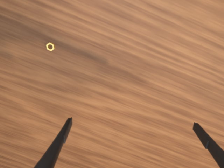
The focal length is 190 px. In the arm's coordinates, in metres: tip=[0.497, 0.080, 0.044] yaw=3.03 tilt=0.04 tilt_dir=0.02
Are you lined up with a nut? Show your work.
Nut: at (49, 48)
Where the gripper would land: (129, 80)
Offset right in the picture ≈ -0.108 m
Offset up in the picture ≈ 0.040 m
Picture right, in the arm's axes = (cos(yaw), sin(yaw)) = (cos(3.03), sin(3.03)) = (-0.994, 0.111)
Picture up, in the arm's axes = (-sin(yaw), cos(yaw)) = (-0.111, -0.994)
Move = offset right · picture right + offset up · picture up = -0.108 · (-0.994, 0.111) + 0.040 · (-0.111, -0.994) = (0.103, -0.052) m
New position = tip + move = (0.497, 0.080) + (0.103, -0.052) = (0.600, 0.028) m
Distance to move = √(0.103² + (-0.052)²) = 0.115 m
Lined up (within 0.02 m)? 0.115 ≥ 0.02, so no
